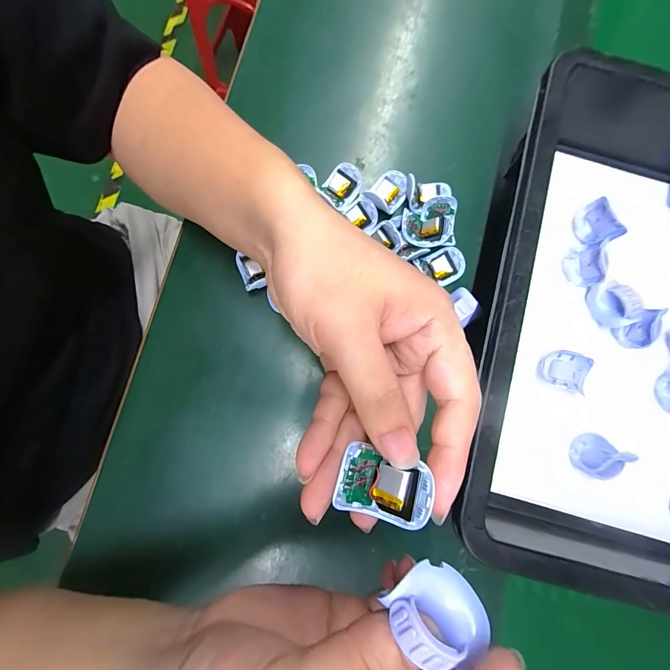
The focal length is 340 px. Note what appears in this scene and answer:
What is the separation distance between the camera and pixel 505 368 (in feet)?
0.704

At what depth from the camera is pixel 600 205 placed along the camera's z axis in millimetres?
291

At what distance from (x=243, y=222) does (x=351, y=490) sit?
154 mm

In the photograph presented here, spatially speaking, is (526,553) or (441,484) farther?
(526,553)

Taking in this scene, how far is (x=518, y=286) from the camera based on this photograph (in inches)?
8.74

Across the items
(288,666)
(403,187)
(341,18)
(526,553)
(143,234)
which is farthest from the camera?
(143,234)

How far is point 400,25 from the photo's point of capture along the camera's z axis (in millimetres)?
338

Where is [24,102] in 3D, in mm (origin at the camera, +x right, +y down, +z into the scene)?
(-190, -142, 207)

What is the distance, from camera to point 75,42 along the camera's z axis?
0.672ft

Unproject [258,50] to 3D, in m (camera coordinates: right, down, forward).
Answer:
(-0.078, -0.290, 0.345)

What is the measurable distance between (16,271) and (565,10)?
58.8 centimetres

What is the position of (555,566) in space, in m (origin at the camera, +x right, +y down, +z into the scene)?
(0.128, 0.135, 0.198)

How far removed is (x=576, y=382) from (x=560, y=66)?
0.235 meters

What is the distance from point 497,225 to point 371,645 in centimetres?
35.0

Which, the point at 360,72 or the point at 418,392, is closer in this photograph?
the point at 418,392

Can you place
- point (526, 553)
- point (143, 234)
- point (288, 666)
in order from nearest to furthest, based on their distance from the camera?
point (288, 666), point (526, 553), point (143, 234)

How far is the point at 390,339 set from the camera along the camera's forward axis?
161 mm

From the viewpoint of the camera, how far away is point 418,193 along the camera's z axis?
0.303 meters

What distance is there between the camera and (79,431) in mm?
347

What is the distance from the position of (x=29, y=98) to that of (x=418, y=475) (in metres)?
0.310

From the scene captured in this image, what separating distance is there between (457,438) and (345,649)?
3.64 inches

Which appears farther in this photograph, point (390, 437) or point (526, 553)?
point (526, 553)

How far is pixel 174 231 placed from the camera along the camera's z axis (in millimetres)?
499
